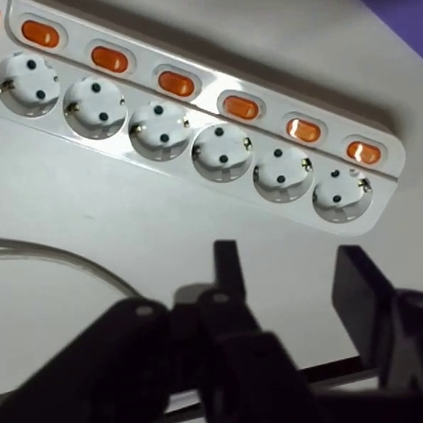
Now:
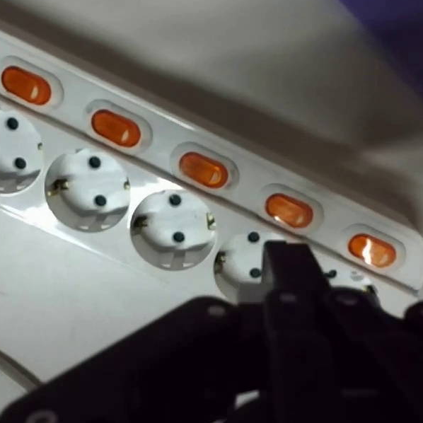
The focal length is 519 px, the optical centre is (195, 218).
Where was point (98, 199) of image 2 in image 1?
[163, 137]
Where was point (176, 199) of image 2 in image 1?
[220, 131]
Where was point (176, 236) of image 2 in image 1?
[221, 158]
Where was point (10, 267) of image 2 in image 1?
[95, 197]
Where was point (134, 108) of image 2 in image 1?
[188, 68]
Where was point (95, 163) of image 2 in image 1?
[159, 110]
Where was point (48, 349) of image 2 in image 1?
[128, 256]
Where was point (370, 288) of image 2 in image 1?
[363, 181]
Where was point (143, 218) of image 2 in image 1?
[197, 147]
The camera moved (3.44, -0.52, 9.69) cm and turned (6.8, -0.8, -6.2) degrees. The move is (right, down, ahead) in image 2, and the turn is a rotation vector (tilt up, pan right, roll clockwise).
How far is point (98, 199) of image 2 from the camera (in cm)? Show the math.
In image 1: (163, 137)
Lens distortion: small
Without the rotation = (163, 137) rotated by (-6.8, 0.8, 6.2) degrees = (176, 197)
Parallax in x = 176 - 98 = 78 px
Pixels from centre = 176 - 195 = -19 px
Depth = (focal length * move right - pixels from centre * move ahead) / parallax = (519 * 3.44 - (-19) * 9.69) / 78 = (1785.36 - (-184.11)) / 78 = 1969.47 / 78 = 25.2 cm
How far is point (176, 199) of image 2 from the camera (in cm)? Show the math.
In image 1: (220, 131)
Lens distortion: small
Without the rotation = (220, 131) rotated by (-6.8, 0.8, 6.2) degrees = (233, 197)
Parallax in x = 233 - 176 = 57 px
Pixels from centre = 233 - 195 = 38 px
Depth = (focal length * move right - pixels from centre * move ahead) / parallax = (519 * 3.44 - 38 * 9.69) / 57 = (1785.36 - 368.22) / 57 = 1417.14 / 57 = 24.9 cm
